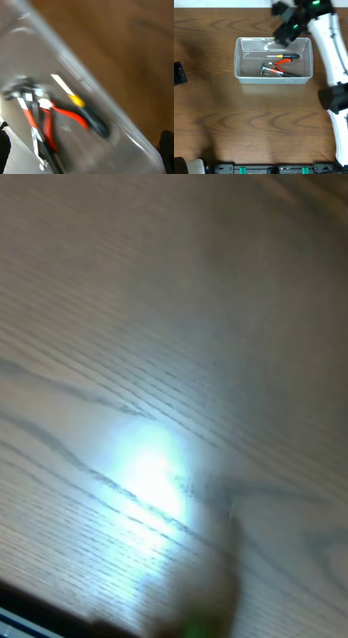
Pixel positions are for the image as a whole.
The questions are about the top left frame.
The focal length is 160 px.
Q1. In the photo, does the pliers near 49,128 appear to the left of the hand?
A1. yes

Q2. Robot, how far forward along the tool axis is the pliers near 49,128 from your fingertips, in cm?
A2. 15.5

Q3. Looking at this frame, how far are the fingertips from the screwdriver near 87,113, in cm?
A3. 17.8

